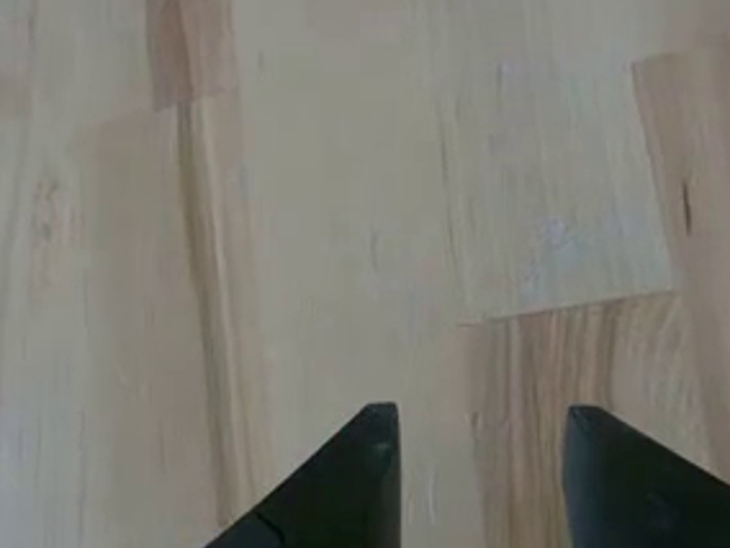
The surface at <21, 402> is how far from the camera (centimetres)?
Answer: 20
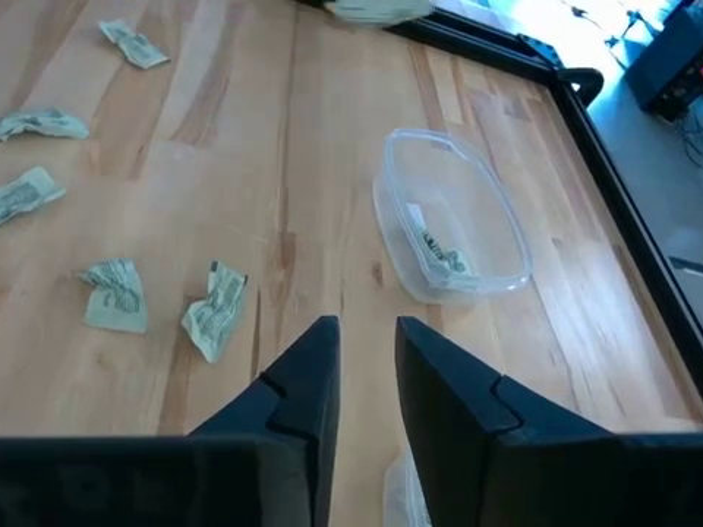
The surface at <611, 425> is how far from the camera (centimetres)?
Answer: 34
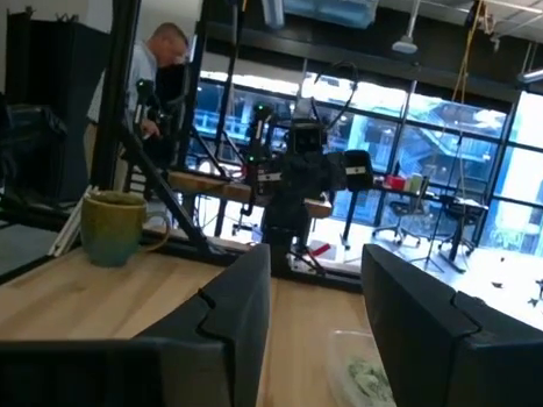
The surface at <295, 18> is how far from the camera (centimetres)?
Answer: 452
